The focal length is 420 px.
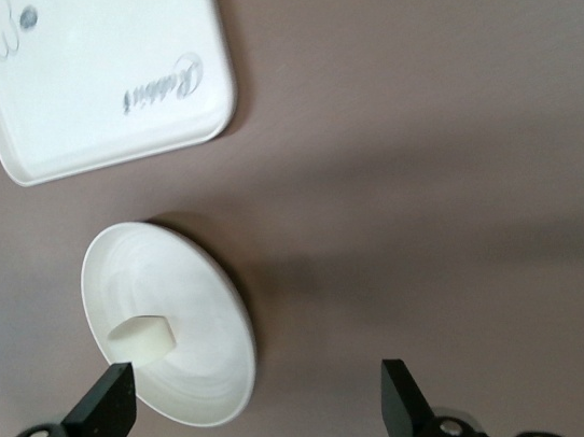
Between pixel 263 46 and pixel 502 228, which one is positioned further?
pixel 263 46

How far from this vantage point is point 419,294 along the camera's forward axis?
0.880 feet

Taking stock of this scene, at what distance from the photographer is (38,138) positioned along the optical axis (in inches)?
15.72

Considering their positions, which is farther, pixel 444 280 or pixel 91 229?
pixel 91 229

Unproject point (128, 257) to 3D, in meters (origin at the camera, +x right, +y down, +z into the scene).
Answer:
(-0.150, 0.036, 0.379)

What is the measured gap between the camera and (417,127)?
238 mm

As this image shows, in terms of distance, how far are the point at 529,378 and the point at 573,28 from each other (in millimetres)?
194

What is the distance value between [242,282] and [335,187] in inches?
4.62

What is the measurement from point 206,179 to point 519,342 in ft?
0.782

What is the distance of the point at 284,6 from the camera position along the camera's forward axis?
25.2 cm

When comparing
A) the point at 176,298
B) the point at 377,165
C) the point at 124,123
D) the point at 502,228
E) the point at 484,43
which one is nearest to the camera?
the point at 484,43

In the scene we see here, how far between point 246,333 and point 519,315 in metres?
0.193

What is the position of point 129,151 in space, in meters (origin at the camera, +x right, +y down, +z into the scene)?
(-0.137, -0.057, 0.348)

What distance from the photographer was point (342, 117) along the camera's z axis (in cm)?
25.7

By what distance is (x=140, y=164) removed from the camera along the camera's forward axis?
1.147 ft

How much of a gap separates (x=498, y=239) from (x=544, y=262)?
0.085ft

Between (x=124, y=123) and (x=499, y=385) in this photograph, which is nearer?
(x=499, y=385)

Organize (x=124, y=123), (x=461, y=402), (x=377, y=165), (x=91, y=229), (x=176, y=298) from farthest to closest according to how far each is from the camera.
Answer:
(x=91, y=229) > (x=176, y=298) > (x=124, y=123) > (x=461, y=402) > (x=377, y=165)

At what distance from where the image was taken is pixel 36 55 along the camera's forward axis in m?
0.360

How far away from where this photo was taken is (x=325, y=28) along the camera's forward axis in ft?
0.804

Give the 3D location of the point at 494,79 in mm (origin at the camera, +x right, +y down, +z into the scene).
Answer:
(104, -72, 214)

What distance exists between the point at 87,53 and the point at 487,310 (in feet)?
1.152

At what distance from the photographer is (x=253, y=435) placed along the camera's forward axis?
1.271 feet
